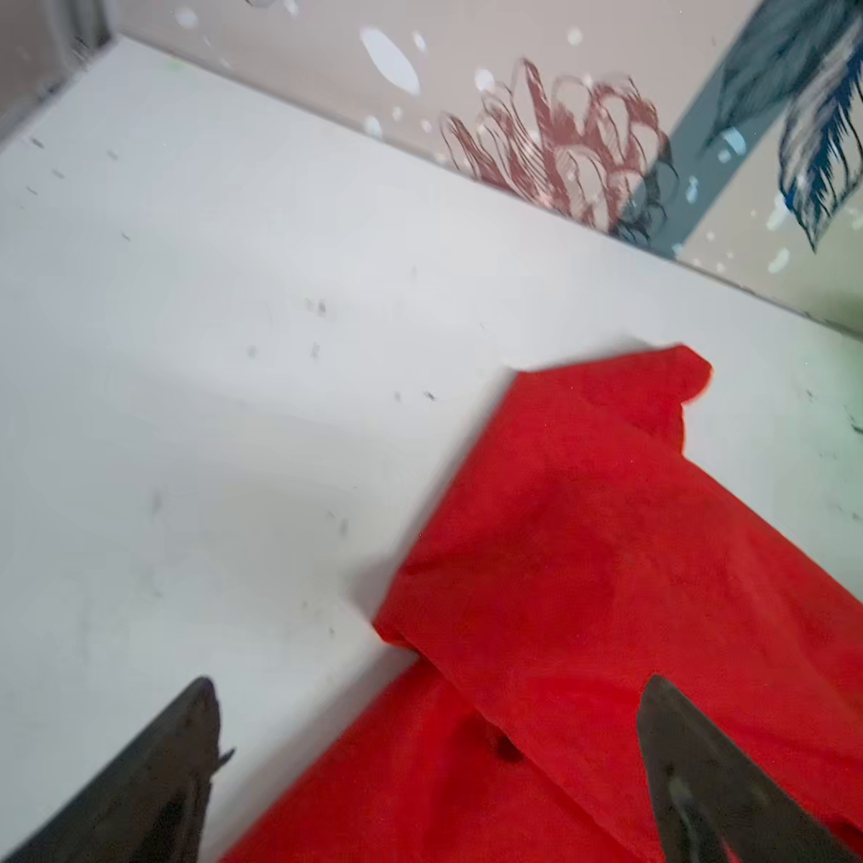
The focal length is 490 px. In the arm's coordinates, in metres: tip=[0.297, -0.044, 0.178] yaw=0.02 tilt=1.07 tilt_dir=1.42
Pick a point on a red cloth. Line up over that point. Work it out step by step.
Red cloth: at (589, 570)
Spot straight below the gripper: (311, 736)
Error right in the image ≈ 0.144 m
Error up in the image ≈ 0.075 m
Image right, in the arm's axes = (cos(yaw), sin(yaw)) = (cos(0.02), sin(0.02)) = (1.000, 0.020)
Image up, in the arm's axes = (-sin(yaw), cos(yaw)) = (-0.020, 1.000)
Move = error right · image right + error up · image up = 0.144 · (1.000, 0.020) + 0.075 · (-0.020, 1.000) = (0.142, 0.078) m
Goal = tip + move = (0.297, -0.044) + (0.142, 0.078) = (0.439, 0.034) m
Distance to move = √(0.142² + 0.078²) = 0.162 m
Lined up already (within 0.02 m)? 0.162 ≥ 0.02, so no
